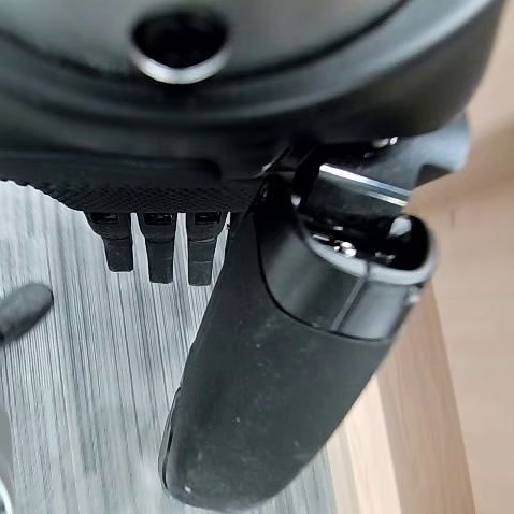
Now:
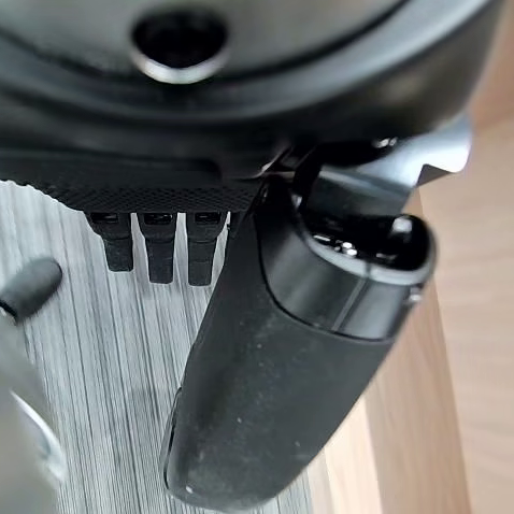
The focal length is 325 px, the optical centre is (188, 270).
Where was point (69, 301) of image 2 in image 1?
[117, 330]
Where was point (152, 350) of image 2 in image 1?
hidden
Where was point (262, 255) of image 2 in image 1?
on the gripper
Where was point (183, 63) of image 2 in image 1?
on the gripper
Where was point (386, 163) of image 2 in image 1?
moved
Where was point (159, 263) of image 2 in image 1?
on the gripper
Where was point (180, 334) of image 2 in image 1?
hidden
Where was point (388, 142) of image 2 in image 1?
on the gripper
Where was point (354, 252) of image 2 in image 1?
on the gripper
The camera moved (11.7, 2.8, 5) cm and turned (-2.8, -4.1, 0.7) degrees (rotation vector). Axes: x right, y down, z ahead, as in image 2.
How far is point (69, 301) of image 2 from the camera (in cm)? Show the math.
Same point in image 1: (117, 330)
Lens distortion: small
Without the rotation = (117, 330) rotated by (2.8, 4.1, -0.7) degrees = (142, 314)
Disparity in x = 142 − 69 = 73 px
Pixels from centre = 142 − 188 = -46 px
Depth = (focal length × move right − pixels from centre × move ahead) ÷ disparity = (325 × 11.7 − (-46) × 5) ÷ 73 = (3802.5 − (-230)) ÷ 73 = 4032.5 ÷ 73 = 55.2 cm
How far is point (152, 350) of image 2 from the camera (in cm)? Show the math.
Same point in image 1: hidden, so can't triangulate
Depth ≈ 58.7 cm
